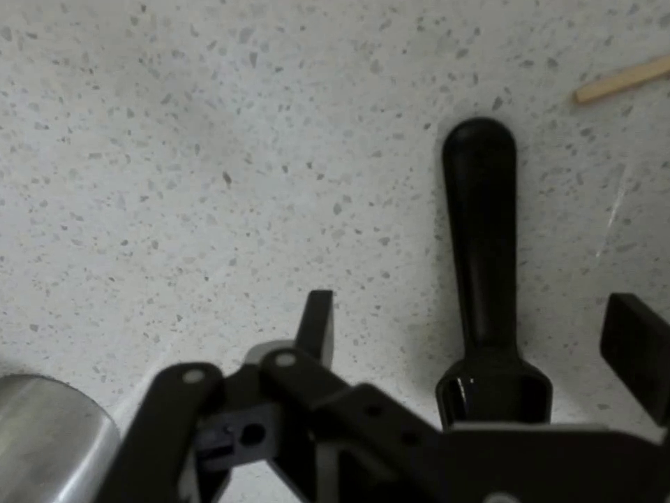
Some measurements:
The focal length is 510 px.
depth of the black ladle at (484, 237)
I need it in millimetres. Roughly 175 mm
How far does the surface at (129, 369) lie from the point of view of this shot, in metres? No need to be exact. Roughly 0.25 m
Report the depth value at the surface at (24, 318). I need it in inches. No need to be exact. Roughly 10 in
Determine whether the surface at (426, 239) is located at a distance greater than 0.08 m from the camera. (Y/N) Y
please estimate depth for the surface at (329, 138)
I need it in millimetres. Roughly 180 mm
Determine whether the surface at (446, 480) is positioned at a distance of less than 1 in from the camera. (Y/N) N
